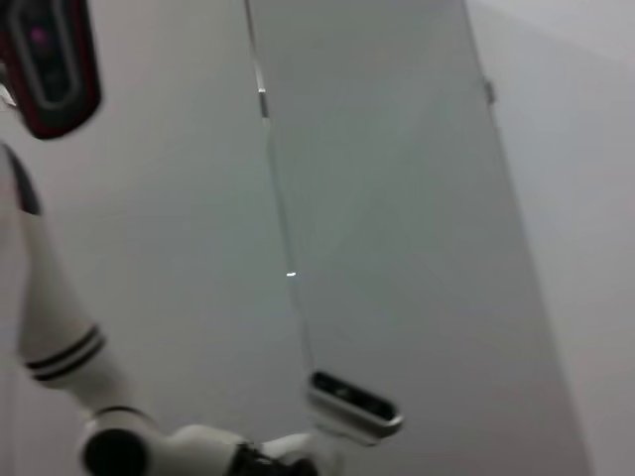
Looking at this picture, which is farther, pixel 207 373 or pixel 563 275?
pixel 563 275

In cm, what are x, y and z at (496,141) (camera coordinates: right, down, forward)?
(30.5, -17.5, 106.7)

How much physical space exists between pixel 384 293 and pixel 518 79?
17.43 inches

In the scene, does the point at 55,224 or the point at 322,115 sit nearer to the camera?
the point at 55,224

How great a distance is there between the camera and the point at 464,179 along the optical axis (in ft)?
3.319

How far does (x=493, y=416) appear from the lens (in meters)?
0.886

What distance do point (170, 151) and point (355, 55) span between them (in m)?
0.364

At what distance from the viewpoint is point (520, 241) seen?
100.6 cm

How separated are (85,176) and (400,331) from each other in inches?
19.29

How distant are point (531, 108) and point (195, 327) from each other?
0.644 meters

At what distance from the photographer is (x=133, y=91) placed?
873 mm

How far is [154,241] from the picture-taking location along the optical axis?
814mm

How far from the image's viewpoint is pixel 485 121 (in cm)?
107.2

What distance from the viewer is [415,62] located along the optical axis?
3.458ft

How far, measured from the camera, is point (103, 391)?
0.549 meters

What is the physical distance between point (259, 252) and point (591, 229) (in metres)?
0.496

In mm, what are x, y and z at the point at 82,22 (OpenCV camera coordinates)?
(-121, -109, 303)

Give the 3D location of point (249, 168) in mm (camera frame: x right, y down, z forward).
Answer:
(-111, -107, 891)

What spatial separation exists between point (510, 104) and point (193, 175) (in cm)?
55.8

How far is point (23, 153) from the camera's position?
2.647 feet

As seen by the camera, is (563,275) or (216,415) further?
(563,275)
